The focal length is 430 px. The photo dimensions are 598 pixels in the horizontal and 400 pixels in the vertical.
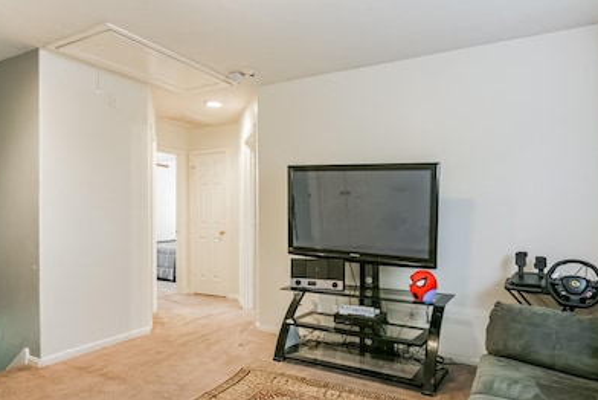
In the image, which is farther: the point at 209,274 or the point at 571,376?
the point at 209,274

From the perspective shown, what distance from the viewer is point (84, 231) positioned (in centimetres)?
358

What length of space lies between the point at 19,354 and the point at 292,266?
226cm

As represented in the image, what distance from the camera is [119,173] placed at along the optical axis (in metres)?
3.89

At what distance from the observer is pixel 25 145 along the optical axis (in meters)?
3.37

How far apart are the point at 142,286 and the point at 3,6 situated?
2.48m

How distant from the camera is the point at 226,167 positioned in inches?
238

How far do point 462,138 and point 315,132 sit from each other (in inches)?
50.8

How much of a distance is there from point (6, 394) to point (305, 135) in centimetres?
295

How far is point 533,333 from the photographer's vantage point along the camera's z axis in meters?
2.17

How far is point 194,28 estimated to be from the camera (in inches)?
113

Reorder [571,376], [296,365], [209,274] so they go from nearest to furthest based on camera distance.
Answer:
1. [571,376]
2. [296,365]
3. [209,274]

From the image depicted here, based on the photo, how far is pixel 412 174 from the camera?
3.06 metres

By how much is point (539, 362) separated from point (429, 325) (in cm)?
87

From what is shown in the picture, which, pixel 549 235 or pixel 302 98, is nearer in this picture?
pixel 549 235

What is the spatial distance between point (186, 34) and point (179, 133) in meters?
3.32

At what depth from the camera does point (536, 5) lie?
2.57 m

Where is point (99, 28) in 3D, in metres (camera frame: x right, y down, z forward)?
(-1.32, -1.13, 2.84)

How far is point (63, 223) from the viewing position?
11.2 ft

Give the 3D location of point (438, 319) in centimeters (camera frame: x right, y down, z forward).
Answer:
(94, 81, 287)

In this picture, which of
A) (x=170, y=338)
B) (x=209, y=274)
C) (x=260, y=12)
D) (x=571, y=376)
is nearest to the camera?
(x=571, y=376)

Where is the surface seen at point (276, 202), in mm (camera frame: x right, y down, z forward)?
(-213, 23, 4125)

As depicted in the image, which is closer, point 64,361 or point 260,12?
point 260,12
